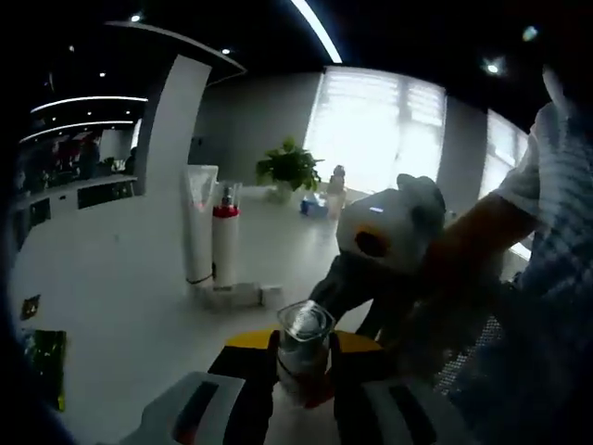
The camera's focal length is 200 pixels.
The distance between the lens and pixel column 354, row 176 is 7.1 feet.
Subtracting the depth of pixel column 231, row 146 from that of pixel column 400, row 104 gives -3.0 feet.
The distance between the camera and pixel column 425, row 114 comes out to 5.3 feet.
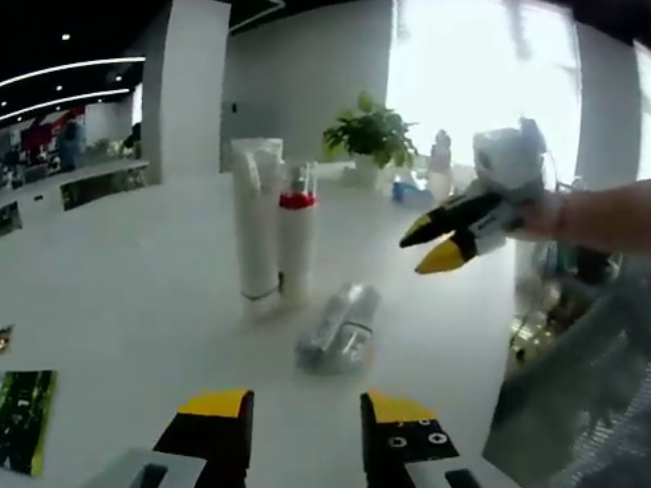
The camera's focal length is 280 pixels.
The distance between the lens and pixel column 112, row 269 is 1.2 feet.
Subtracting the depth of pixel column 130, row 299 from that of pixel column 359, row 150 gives 2.5 feet.
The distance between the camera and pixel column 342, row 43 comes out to 7.3 feet.
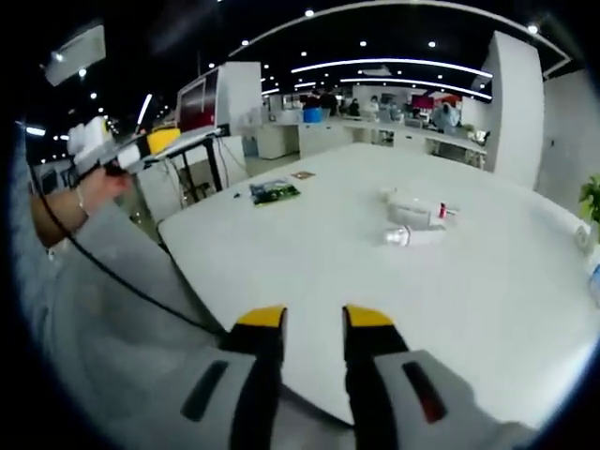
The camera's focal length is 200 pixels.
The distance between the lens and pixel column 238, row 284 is 0.8 feet.
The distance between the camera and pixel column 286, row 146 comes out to 12.2 feet.
